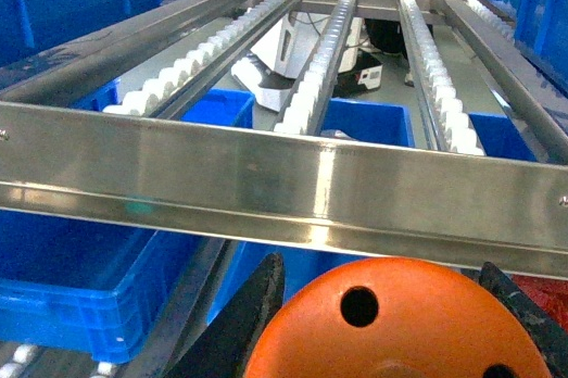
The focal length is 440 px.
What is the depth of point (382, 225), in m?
0.323
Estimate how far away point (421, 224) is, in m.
0.319
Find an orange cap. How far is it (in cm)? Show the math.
Position in the image: (383, 327)
Endpoints: (266, 328), (522, 328)
Apparent size = 522 − 266 = 256 px
True size ≈ 3.9 cm
Distance from the camera = focal length × true size ÷ apparent size = 440 × 3.9 ÷ 256 = 6.7 cm
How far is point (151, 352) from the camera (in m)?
0.733
